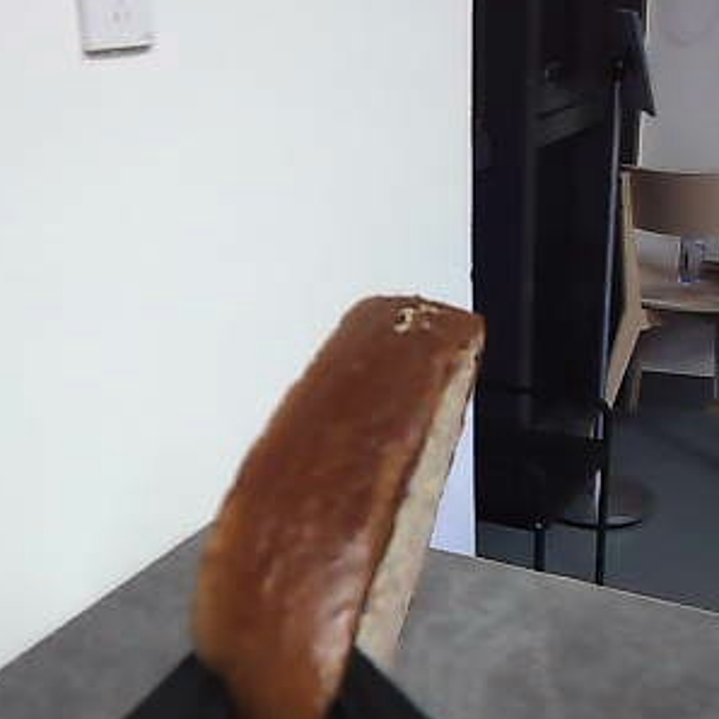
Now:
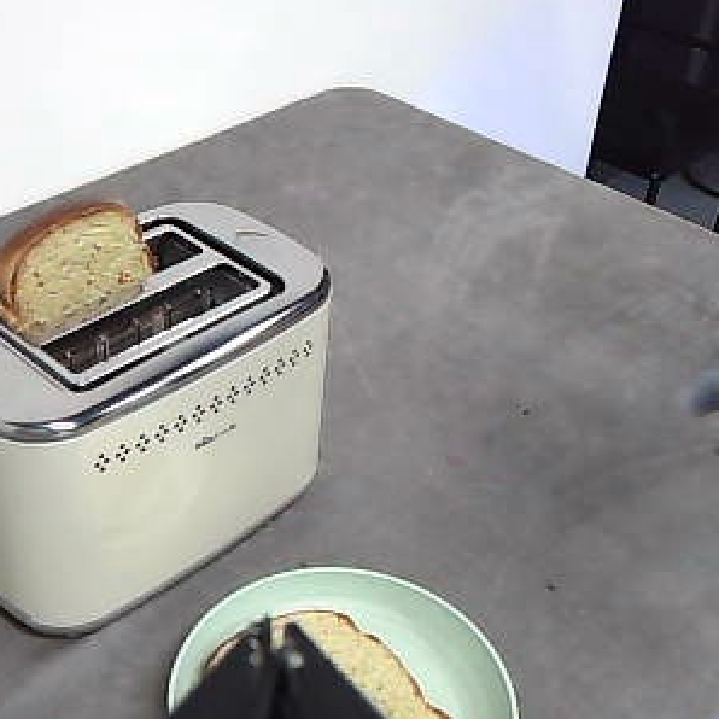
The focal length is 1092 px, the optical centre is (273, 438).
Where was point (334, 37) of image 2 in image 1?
[213, 464]
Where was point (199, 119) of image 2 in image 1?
[77, 589]
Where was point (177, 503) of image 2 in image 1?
out of view
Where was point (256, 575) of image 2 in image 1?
out of view
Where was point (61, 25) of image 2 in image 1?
out of view
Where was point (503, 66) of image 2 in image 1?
hidden
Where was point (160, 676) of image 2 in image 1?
out of view
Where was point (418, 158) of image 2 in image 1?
hidden
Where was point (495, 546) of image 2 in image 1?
out of view
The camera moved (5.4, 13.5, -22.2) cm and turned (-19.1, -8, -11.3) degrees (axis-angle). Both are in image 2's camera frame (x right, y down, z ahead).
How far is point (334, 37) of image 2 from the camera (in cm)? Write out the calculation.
Match in image 1: (213, 464)
Lens distortion: small
Without the rotation = (213, 464) rotated by (19.1, 8, 11.3) degrees = (400, 93)
Disparity in x = 400 - 334 = 66 px
Pixels from centre = 400 - 273 = 127 px
Depth = (focal length × move right - pixels from centre × move ahead) / disparity = (1092 × 5.4 - 127 × (-22.2)) / 66 = (5896.8 - (-2819.4)) / 66 = 8716.2 / 66 = 132.1 cm
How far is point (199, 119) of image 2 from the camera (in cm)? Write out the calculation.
Match in image 1: (77, 589)
Lens distortion: small
Without the rotation = (77, 589) rotated by (19.1, 8, 11.3) degrees = (241, 197)
Disparity in y = 197 - 119 = 78 px
Pixels from centre = 197 - 438 = -241 px
Depth = (focal length × move down - pixels from centre × move ahead) / disparity = (1092 × 13.5 - (-241) × (-22.2)) / 78 = (14742 - 5350.2) / 78 = 9391.8 / 78 = 120.4 cm
